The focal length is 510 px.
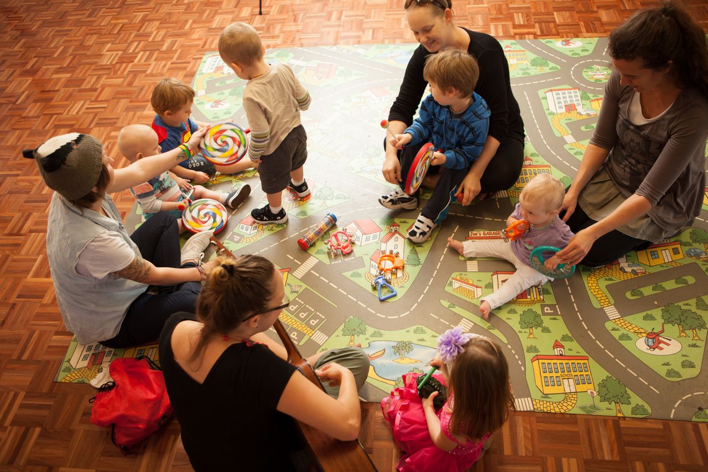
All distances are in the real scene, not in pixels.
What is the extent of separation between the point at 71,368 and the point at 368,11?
3.56m

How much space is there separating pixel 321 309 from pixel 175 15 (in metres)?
3.57

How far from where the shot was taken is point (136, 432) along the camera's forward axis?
2.17 meters

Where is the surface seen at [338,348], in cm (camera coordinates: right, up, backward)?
(-7, -50, -226)

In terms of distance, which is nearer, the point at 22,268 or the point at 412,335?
the point at 412,335

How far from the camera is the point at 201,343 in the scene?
154 cm

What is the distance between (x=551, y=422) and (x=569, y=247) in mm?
757

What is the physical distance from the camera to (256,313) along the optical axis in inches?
61.2

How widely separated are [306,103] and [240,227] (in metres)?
0.83

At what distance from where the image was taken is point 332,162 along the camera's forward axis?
130 inches

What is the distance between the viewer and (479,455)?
6.55 feet

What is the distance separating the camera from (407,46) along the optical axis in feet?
13.1

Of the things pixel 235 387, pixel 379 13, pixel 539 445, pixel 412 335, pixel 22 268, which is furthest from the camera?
pixel 379 13

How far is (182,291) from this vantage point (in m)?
2.39

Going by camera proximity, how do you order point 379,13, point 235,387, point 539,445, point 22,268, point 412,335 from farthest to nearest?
point 379,13 → point 22,268 → point 412,335 → point 539,445 → point 235,387

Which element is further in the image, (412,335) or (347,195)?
(347,195)

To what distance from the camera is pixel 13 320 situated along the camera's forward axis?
2.71m

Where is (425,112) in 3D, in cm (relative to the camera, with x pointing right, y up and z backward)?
(39, 67, -274)

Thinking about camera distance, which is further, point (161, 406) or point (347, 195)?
point (347, 195)

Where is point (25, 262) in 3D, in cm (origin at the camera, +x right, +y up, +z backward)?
(-192, -15, -297)

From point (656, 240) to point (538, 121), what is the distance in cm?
120

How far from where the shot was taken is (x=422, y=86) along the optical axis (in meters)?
2.94

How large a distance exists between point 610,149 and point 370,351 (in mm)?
1577
